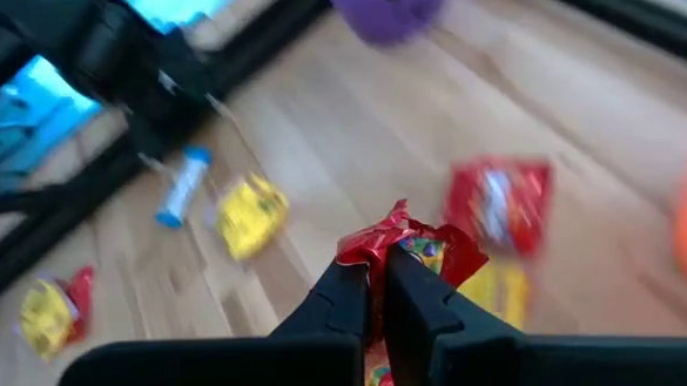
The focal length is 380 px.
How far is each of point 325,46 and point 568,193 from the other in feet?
0.971

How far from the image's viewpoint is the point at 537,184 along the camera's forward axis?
27.4 centimetres

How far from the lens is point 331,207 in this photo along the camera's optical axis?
1.130 ft

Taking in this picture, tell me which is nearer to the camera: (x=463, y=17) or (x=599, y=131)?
(x=599, y=131)

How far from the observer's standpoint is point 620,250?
24.3 centimetres

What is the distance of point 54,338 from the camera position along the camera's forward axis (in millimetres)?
405

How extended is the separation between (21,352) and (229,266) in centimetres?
29.3

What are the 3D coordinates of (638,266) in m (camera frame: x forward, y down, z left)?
(0.236, 0.046, -0.184)

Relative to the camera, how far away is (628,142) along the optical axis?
267mm

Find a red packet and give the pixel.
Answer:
[411, 251]

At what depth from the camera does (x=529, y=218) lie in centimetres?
26.5

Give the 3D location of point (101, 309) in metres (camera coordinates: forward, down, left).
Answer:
(0.409, 0.127, 0.264)

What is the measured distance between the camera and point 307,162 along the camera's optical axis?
14.83 inches

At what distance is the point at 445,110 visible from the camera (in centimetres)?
33.7

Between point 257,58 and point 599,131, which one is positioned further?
point 257,58

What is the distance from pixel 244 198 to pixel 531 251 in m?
0.252

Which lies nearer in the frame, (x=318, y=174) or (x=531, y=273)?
(x=531, y=273)

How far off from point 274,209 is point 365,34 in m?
0.206
